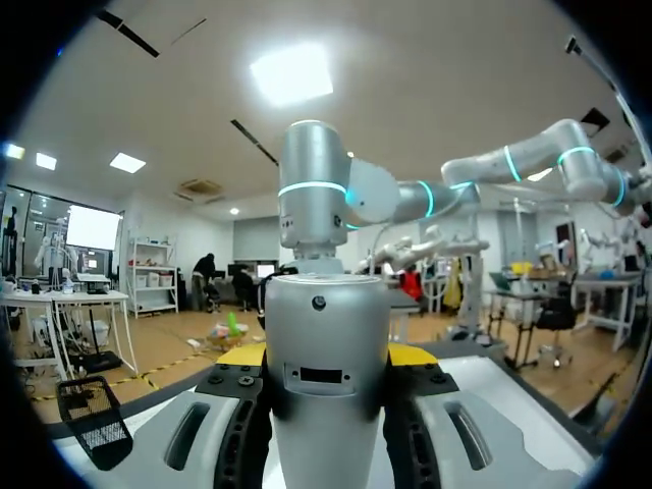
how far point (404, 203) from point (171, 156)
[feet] 11.3 ft
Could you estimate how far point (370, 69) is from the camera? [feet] 4.5 ft
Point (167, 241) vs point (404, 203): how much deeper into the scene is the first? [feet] 11.4 ft
